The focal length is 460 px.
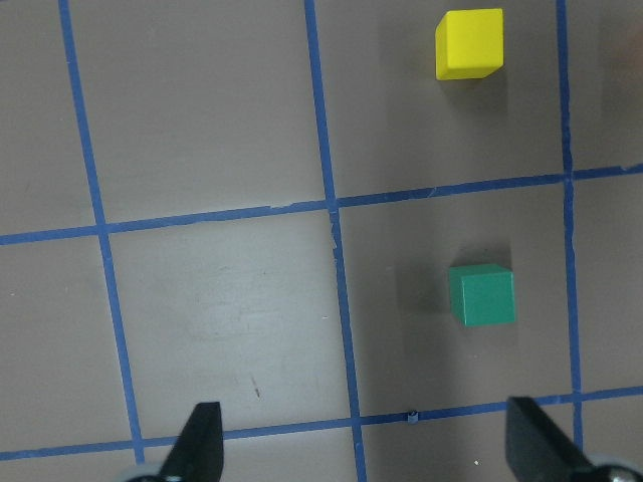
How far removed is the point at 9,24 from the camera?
45.6 centimetres

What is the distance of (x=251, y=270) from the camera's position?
487mm

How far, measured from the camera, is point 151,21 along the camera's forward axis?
0.455 metres

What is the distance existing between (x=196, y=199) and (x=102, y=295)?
0.474 feet

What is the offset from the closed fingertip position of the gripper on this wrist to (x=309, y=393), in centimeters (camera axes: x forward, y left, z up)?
(34.4, 2.9, -10.8)

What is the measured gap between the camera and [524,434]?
0.131 m

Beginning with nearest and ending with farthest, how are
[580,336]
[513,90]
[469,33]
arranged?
[469,33]
[513,90]
[580,336]

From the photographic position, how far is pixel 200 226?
0.482 m

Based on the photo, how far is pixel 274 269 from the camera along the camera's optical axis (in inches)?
19.18

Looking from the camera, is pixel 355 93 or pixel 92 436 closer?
pixel 355 93

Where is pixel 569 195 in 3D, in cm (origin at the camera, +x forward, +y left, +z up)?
(47.5, -24.9, 4.6)

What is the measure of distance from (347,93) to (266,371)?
302 mm

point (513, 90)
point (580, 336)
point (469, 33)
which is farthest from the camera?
point (580, 336)

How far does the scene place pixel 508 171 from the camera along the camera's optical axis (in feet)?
1.549

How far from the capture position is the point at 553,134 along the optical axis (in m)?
0.467

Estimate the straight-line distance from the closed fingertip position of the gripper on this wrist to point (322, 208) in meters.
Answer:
0.331

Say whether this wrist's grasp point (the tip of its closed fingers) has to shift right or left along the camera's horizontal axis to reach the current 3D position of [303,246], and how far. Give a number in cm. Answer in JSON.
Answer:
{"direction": "left", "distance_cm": 3.5}

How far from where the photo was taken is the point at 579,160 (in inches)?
18.53

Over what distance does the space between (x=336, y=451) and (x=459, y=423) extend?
0.456 ft

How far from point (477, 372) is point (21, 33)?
1.907 feet

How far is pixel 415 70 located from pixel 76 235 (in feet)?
1.262

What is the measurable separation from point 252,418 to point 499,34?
45.4 cm

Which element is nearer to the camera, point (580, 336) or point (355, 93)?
point (355, 93)

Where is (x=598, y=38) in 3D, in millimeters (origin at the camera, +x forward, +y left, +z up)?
(456, -268, 199)

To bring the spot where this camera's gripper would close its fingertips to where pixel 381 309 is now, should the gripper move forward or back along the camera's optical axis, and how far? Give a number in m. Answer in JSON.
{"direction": "forward", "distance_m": 0.331}

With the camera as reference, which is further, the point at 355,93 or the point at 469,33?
the point at 355,93

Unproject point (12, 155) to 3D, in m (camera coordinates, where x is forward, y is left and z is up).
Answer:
(0.472, 0.320, 0.087)
